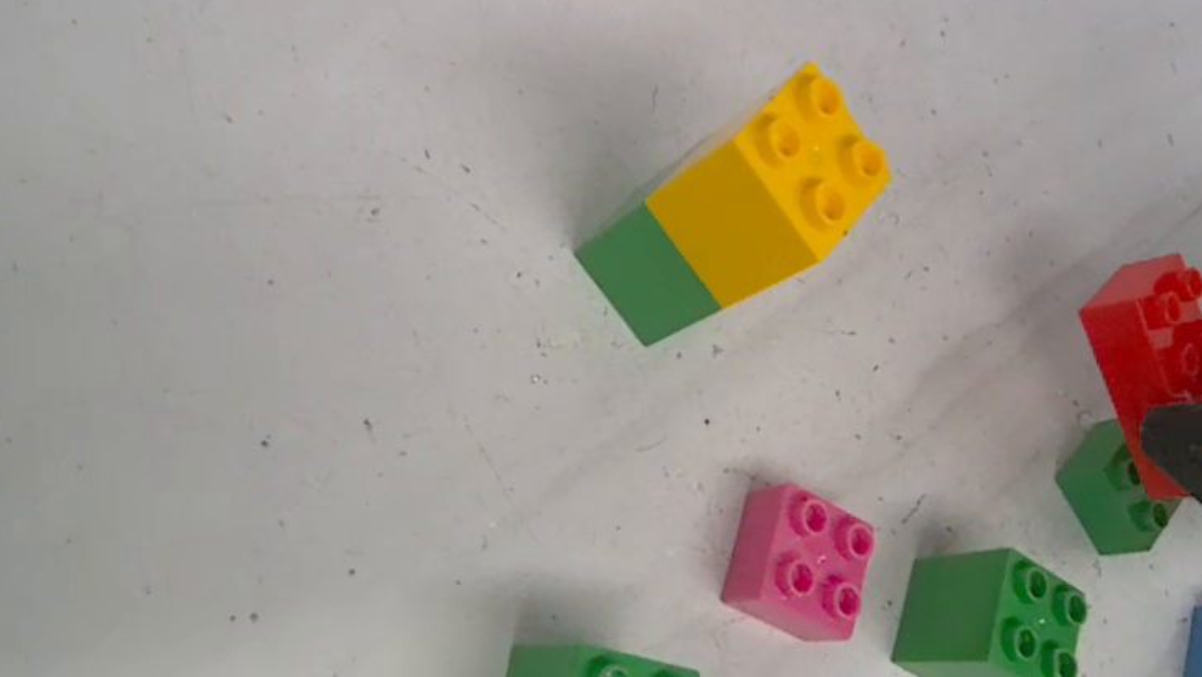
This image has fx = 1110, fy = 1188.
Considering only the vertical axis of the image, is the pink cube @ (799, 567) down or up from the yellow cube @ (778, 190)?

Down

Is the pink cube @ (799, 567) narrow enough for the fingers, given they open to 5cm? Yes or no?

Yes

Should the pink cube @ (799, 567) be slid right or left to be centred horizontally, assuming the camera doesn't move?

Left

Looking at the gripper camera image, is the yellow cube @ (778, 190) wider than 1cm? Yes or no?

Yes

